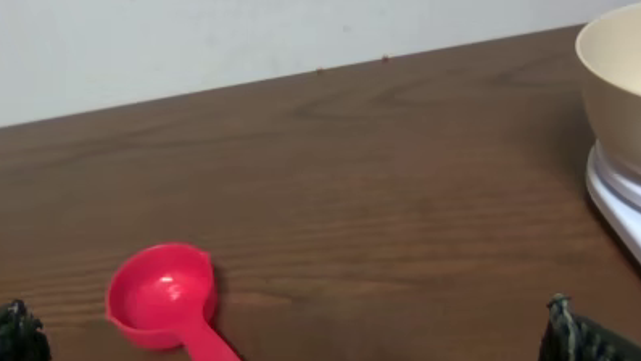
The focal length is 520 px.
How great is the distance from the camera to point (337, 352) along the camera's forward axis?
287 millimetres

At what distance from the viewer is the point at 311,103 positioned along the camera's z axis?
0.540 meters

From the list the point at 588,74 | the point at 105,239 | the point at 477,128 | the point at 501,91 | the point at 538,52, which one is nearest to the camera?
the point at 588,74

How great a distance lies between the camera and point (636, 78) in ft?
1.167

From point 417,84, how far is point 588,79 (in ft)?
0.826

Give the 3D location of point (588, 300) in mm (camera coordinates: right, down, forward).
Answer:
(143, 64, 289)

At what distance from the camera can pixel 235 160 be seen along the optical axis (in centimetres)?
47.3

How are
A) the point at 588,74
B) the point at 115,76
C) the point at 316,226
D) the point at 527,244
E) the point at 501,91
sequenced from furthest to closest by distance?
the point at 115,76
the point at 501,91
the point at 316,226
the point at 527,244
the point at 588,74

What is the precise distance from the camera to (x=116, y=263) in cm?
37.9

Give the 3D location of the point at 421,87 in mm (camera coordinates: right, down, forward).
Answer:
(100, -93, 525)

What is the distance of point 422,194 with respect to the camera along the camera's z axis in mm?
388

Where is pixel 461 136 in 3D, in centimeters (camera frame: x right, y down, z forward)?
(11.7, -3.8, 44.3)

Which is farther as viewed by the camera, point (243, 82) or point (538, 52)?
point (243, 82)

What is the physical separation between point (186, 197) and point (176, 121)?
0.152 metres

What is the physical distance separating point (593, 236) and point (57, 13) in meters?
0.561

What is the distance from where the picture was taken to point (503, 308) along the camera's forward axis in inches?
11.54

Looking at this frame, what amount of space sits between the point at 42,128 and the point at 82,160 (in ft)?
0.436

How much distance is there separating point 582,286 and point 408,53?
1.216 feet

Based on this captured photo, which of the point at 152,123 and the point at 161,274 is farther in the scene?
the point at 152,123

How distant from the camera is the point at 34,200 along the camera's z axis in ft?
1.555

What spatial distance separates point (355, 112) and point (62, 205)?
0.284 m

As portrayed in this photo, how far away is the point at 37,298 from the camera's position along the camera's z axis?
14.22 inches

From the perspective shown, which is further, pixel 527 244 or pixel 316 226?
pixel 316 226
